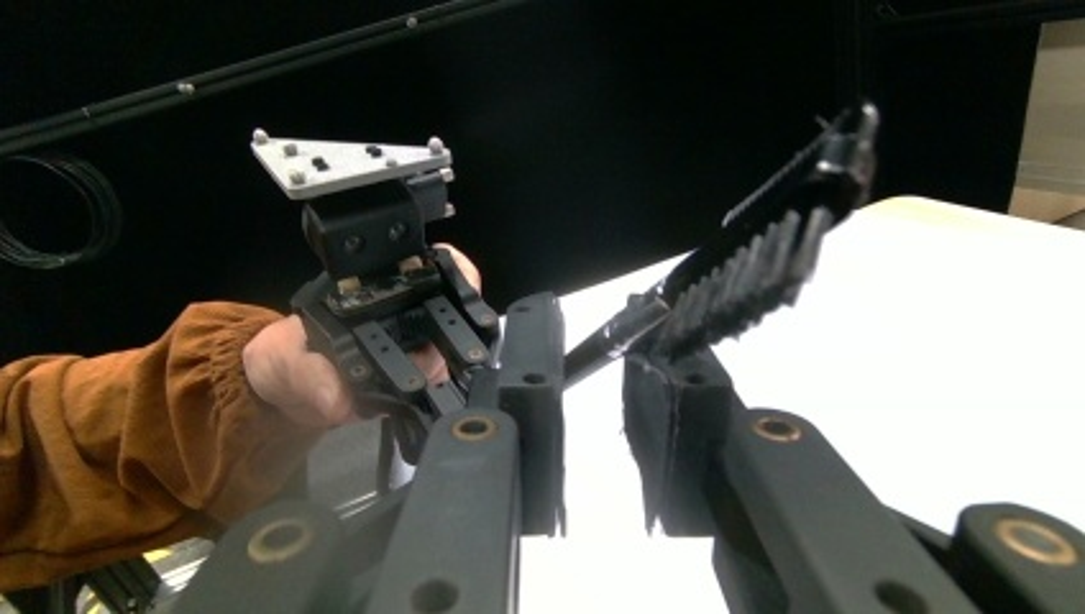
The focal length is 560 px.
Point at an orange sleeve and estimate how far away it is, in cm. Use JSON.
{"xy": [149, 451], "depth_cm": 32.1}
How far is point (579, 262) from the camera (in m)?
0.990
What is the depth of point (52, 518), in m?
0.340
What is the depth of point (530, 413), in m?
0.077
